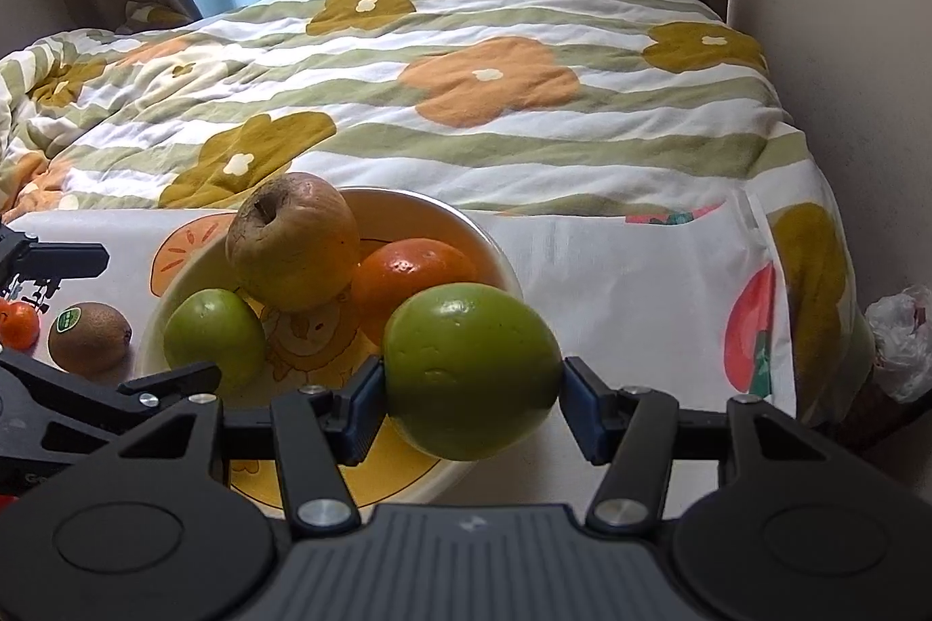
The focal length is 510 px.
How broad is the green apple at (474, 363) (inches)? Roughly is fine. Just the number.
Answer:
2
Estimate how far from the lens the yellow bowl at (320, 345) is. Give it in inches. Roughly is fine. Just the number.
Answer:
10
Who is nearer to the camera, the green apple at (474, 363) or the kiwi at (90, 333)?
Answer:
green apple
